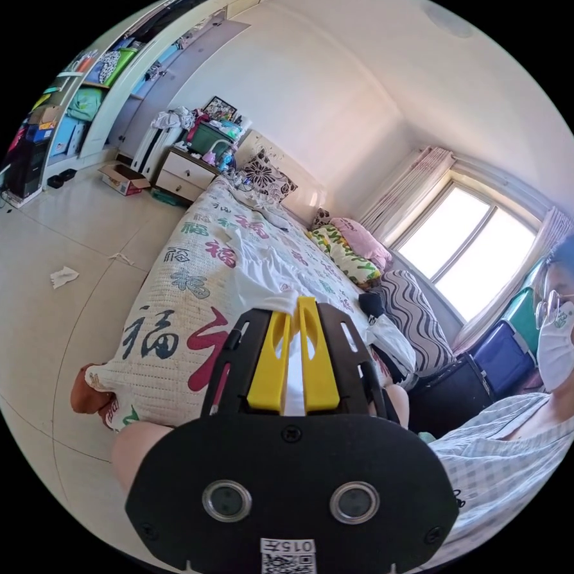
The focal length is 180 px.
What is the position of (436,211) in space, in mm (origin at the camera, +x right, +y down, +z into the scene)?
(1929, -1009, 1720)

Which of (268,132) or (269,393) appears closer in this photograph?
(269,393)

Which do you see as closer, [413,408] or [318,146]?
[413,408]

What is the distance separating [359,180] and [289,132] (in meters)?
1.192

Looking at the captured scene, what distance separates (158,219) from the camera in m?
1.110

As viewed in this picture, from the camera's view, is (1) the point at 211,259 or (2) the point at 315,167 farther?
(2) the point at 315,167

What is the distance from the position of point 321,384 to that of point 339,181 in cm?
267.6

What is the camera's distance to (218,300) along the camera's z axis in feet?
1.074

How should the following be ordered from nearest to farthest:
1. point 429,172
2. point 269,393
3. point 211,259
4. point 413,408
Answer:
point 269,393
point 211,259
point 413,408
point 429,172

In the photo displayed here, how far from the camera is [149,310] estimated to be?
22.8cm

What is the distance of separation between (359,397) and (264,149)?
7.092 ft

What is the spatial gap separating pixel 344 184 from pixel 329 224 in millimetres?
705

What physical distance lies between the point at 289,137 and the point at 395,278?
1937mm

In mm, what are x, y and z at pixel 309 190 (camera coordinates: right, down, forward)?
(280, -1246, 2117)

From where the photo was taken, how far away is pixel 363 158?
77.78 inches

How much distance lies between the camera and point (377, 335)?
655 millimetres

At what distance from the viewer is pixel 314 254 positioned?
127.9 cm

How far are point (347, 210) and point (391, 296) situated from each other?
171.3 cm

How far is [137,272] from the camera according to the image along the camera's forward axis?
71.2 cm

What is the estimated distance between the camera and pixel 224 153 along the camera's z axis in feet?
4.614

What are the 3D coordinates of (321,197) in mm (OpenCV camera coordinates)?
(458, -1209, 2223)

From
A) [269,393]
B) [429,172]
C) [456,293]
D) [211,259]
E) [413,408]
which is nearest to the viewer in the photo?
[269,393]

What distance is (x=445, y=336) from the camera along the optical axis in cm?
116.2
